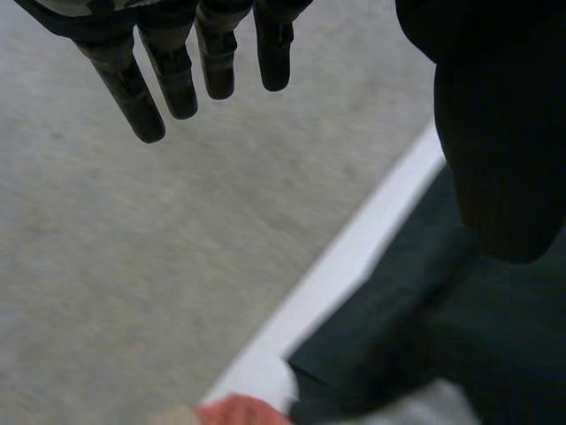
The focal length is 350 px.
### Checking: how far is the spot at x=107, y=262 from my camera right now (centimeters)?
58.0

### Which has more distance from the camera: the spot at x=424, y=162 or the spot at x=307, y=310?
spot at x=424, y=162

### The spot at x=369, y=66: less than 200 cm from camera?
yes

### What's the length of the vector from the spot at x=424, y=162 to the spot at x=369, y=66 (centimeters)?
27.4

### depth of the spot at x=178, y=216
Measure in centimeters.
62.0

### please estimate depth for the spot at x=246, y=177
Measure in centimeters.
66.3

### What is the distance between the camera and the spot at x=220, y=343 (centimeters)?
62.3

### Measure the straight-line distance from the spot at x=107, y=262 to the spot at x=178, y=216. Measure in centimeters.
13.8

